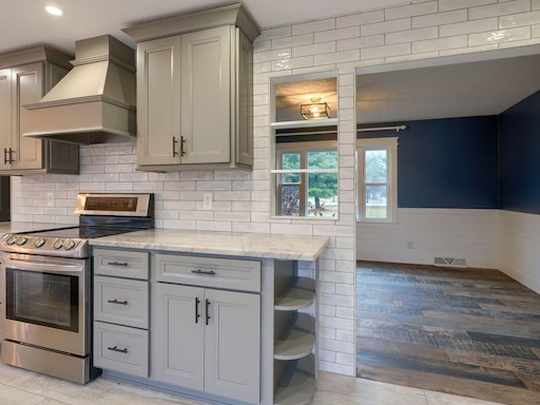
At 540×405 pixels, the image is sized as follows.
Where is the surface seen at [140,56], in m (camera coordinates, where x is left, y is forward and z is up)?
(0.94, 2.26, 1.06)

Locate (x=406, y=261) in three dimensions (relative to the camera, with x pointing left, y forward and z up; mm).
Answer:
(-2329, 5416, -995)

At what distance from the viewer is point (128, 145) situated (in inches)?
108

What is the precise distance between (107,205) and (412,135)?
4826 mm

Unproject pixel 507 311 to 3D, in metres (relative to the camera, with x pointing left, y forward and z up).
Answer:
(-2.48, 3.34, -1.14)

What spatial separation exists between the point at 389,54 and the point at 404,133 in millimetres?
3654

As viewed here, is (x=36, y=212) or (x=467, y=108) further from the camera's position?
(x=467, y=108)

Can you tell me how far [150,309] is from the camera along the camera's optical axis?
190 cm

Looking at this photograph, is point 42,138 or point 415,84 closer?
point 42,138

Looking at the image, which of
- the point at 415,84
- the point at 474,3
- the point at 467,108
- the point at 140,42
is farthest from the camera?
the point at 467,108

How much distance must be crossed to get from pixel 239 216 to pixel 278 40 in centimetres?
133

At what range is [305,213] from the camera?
5676 millimetres

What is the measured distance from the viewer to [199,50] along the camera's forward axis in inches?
83.2

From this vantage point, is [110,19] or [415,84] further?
[415,84]

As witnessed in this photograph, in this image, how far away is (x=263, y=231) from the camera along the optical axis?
92.6 inches

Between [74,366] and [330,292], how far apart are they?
1730 mm

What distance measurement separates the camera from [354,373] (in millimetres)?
2162

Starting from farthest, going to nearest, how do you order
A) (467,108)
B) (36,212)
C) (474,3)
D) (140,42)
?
(467,108)
(36,212)
(140,42)
(474,3)

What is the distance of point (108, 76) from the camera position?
231cm

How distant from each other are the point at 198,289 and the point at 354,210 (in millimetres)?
1139

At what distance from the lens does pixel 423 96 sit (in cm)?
412

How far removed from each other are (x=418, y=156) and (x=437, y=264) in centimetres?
182

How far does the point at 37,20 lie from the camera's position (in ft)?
7.21
